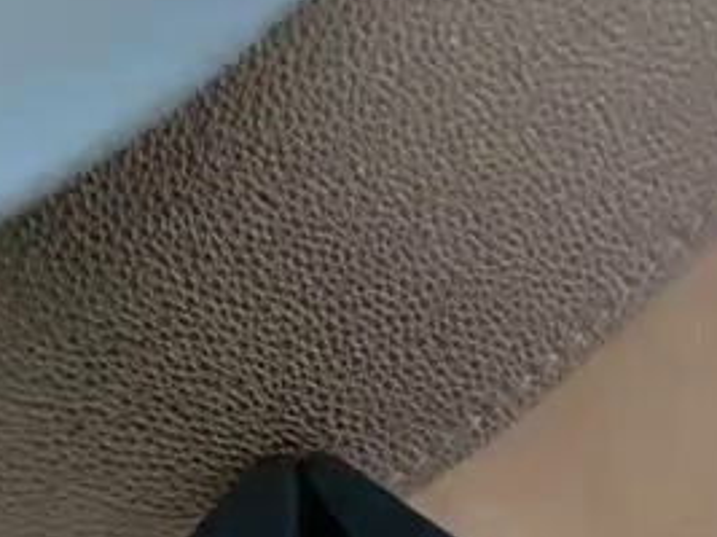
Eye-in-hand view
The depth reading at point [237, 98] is 9.8 cm.
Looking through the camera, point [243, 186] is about 9.9 cm away.
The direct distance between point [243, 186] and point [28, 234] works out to 2.5 cm.
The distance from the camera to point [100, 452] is 9.9 cm.
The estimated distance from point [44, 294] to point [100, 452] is 2.0 cm.
